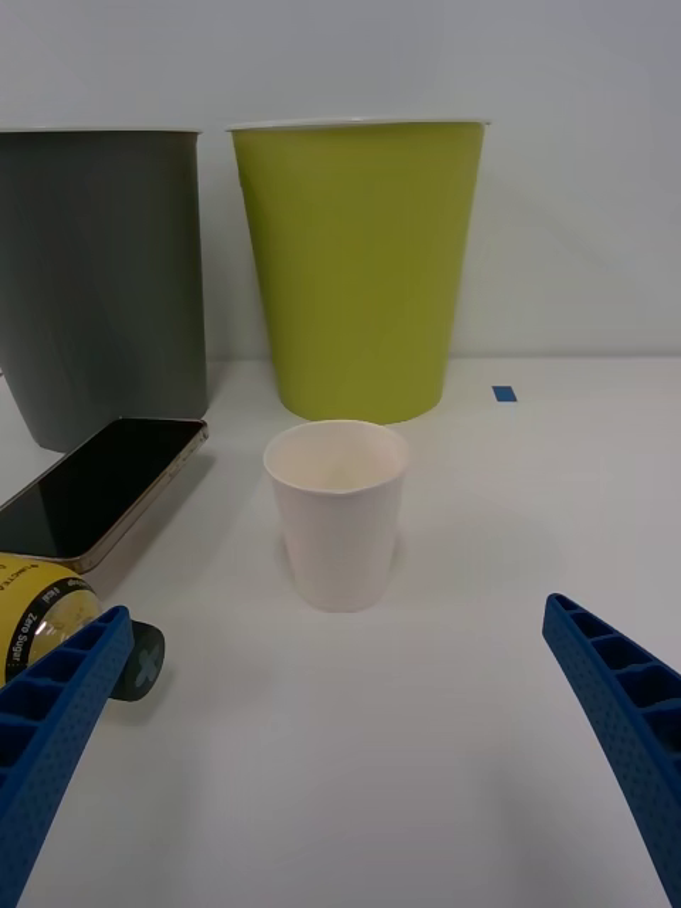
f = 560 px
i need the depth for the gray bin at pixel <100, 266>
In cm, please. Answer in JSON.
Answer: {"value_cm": 37.3}
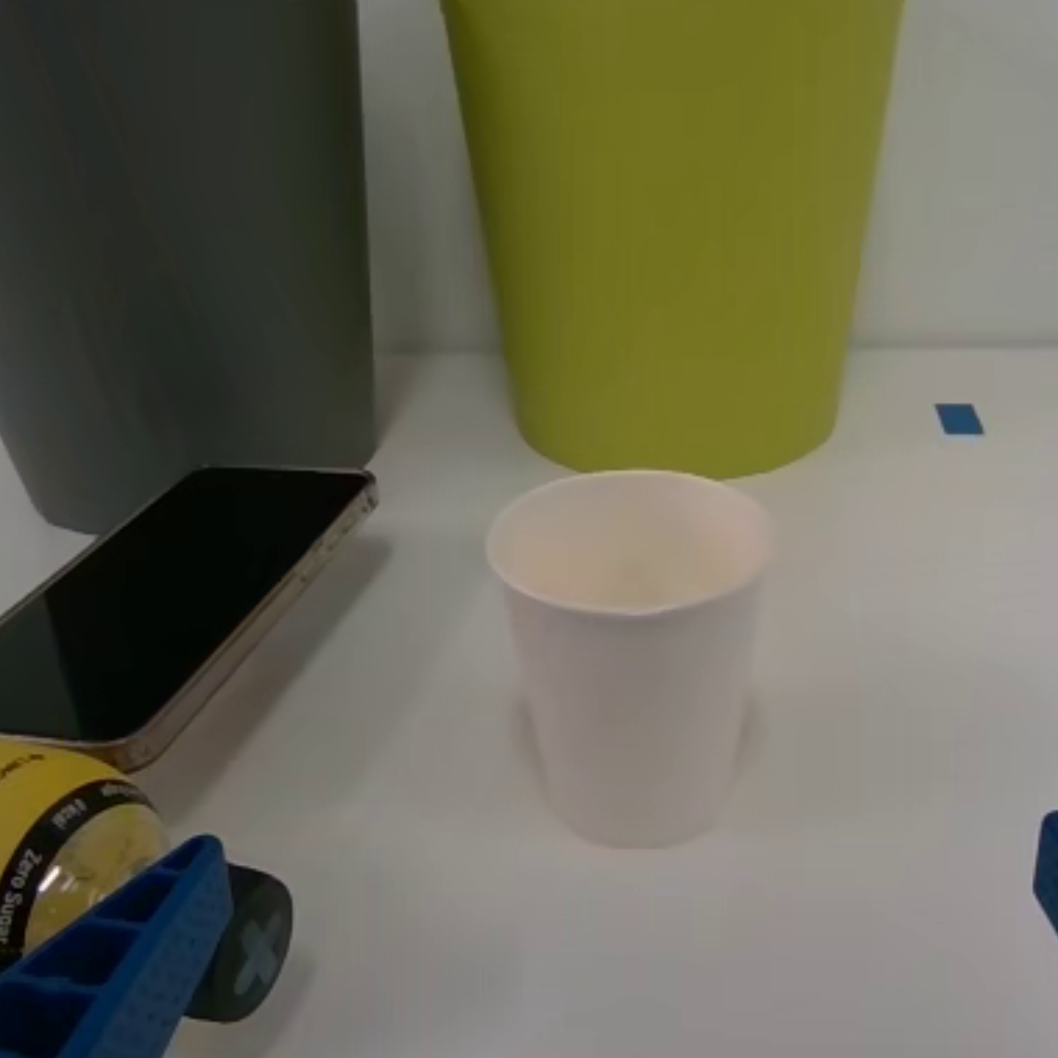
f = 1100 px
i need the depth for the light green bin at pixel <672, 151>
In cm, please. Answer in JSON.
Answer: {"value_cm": 40.0}
